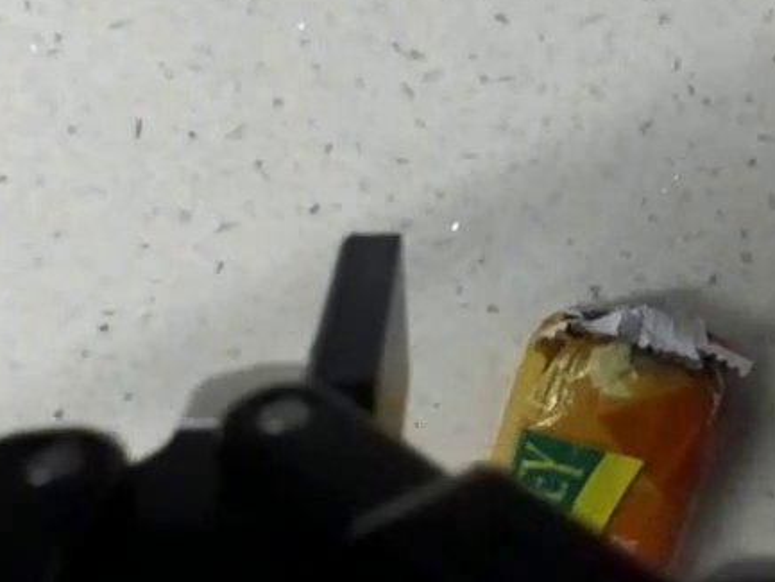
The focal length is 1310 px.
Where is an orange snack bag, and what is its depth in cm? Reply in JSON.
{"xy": [607, 425], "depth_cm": 25.6}
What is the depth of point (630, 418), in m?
0.256
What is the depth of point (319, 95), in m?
0.272
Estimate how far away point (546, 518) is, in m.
0.095
